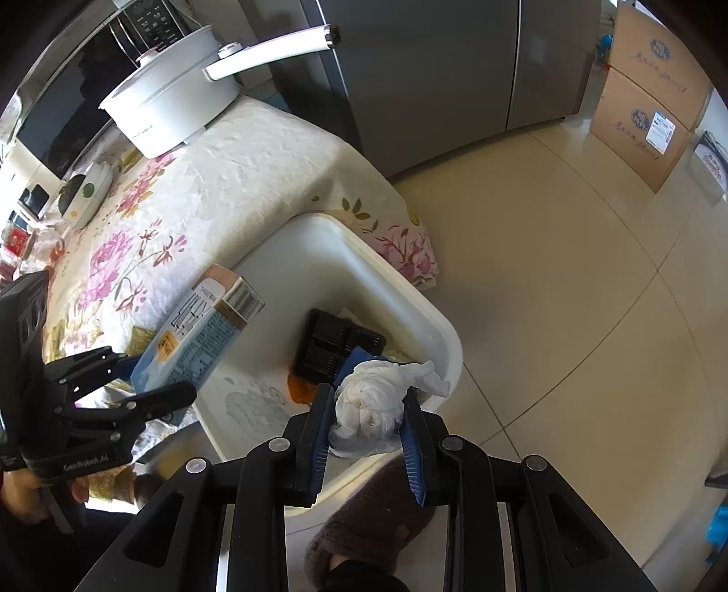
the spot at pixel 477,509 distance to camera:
5.1 cm.
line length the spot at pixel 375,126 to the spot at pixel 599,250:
53.5 cm.
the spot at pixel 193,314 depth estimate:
16.8 cm.
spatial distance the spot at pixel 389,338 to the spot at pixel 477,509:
35.3 cm.
